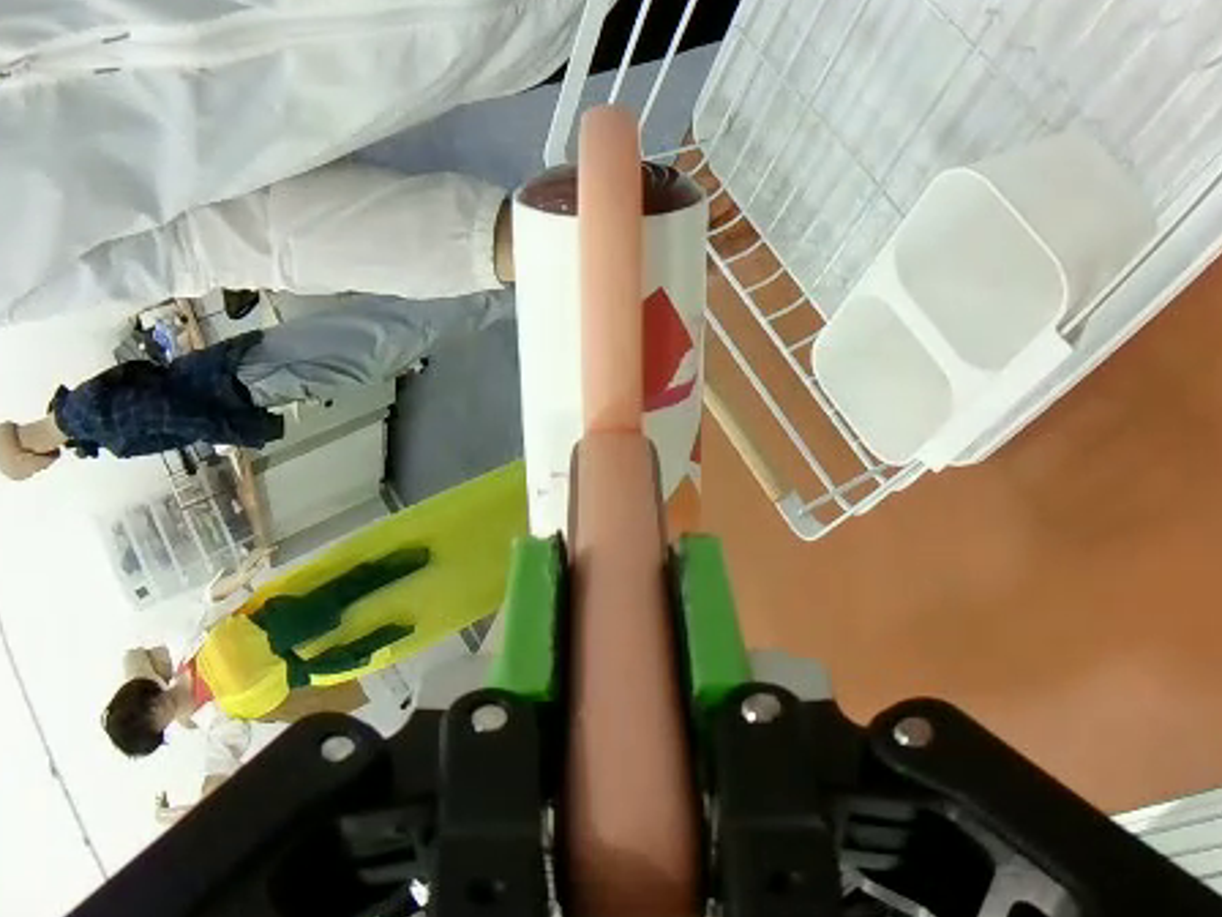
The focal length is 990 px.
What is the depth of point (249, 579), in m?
5.638
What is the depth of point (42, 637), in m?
4.528
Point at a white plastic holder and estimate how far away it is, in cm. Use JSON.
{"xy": [1013, 241], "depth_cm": 37.5}
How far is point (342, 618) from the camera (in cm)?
279.1
